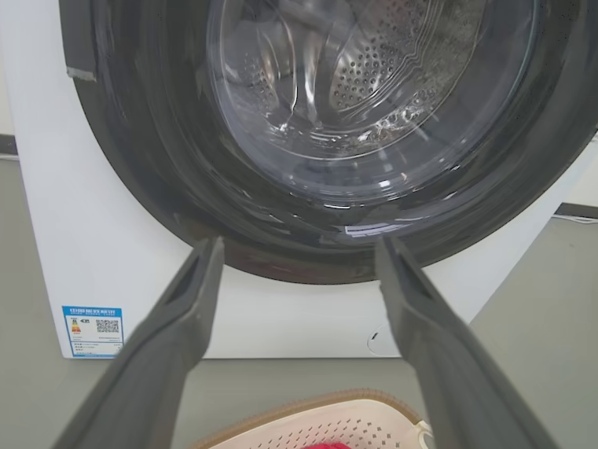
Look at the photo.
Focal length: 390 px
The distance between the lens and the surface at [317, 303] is fifty centimetres.
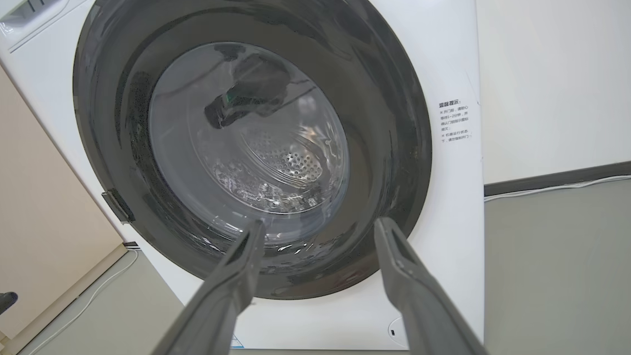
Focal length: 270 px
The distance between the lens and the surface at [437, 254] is thirty-six centimetres.
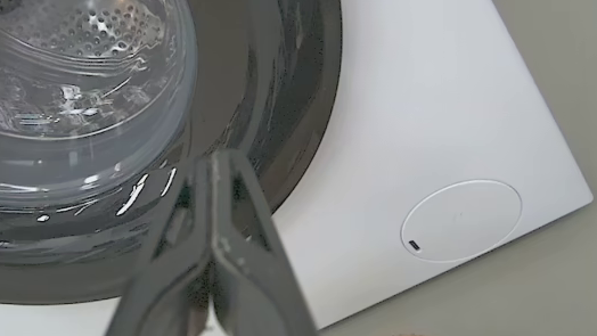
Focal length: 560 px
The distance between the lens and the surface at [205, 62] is thirty-four centimetres.
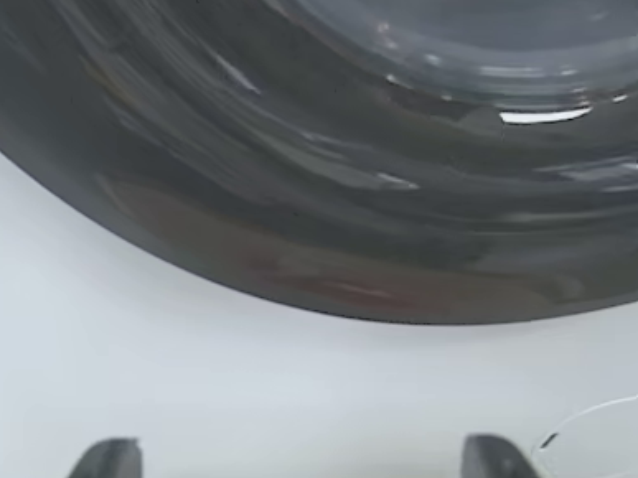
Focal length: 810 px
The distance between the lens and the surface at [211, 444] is forty-four centimetres.
